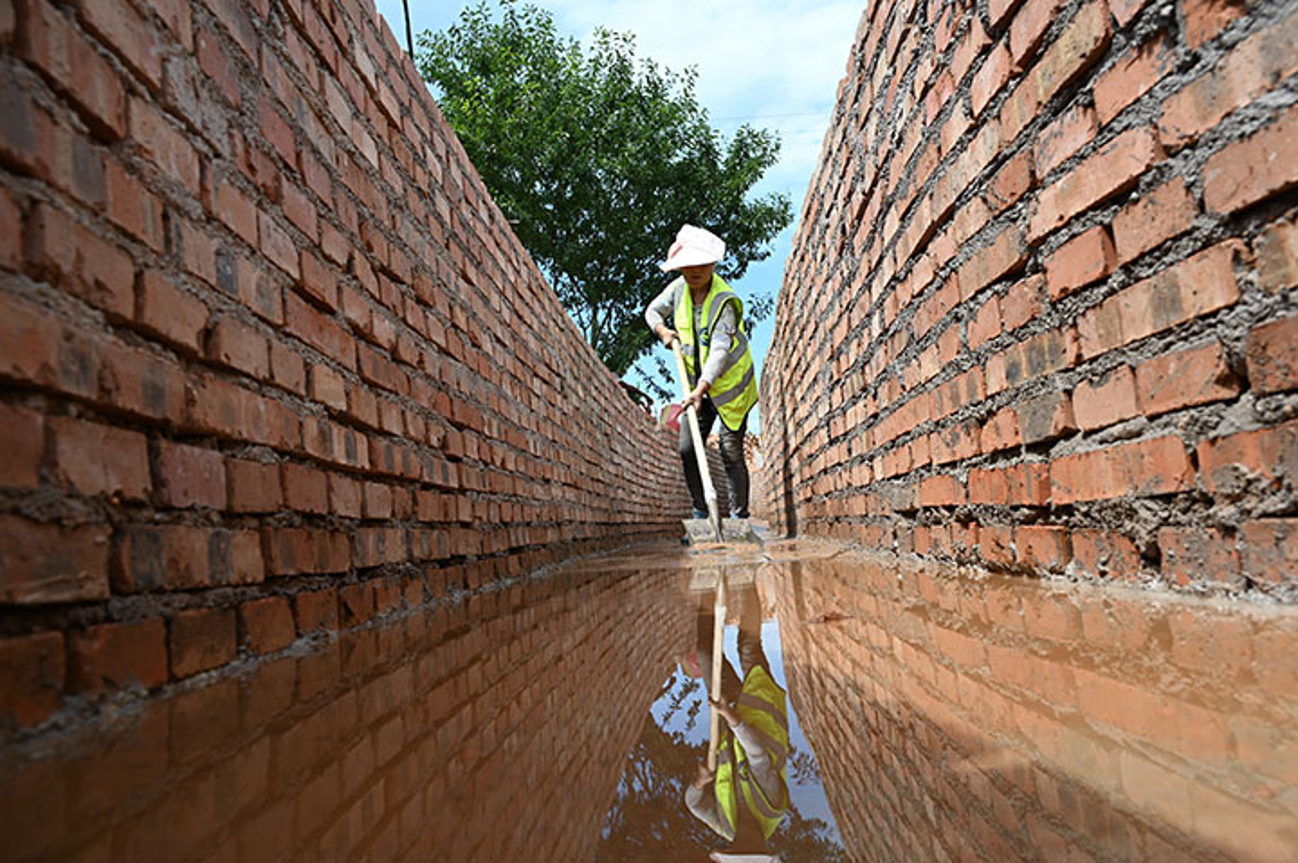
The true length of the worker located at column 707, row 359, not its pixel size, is 1.35 m.
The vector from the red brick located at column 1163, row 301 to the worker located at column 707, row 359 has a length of 3.26 m.
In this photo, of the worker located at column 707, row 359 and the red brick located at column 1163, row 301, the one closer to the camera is the red brick.
